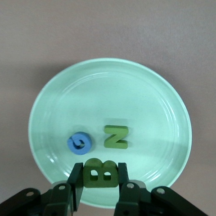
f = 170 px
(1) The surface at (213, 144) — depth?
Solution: 225 millimeters
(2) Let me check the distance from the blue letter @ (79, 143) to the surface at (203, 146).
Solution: 165 millimeters
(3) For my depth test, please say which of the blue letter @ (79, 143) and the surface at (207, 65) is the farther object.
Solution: the blue letter @ (79, 143)
